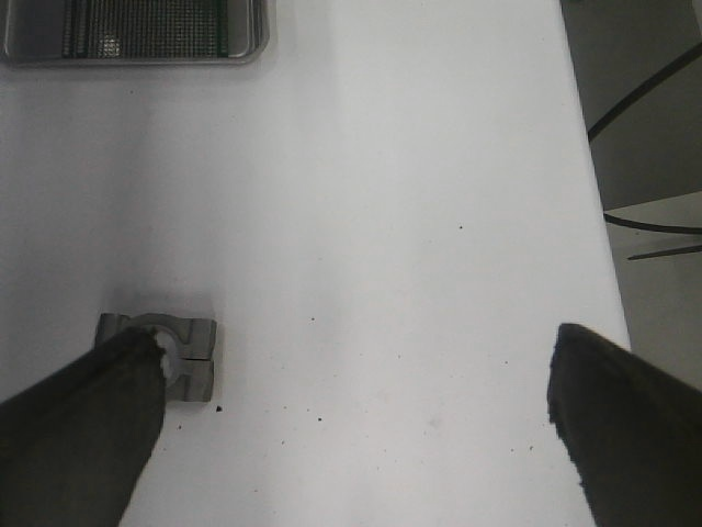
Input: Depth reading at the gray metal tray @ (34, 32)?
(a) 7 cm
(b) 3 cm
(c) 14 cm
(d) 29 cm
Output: (d)
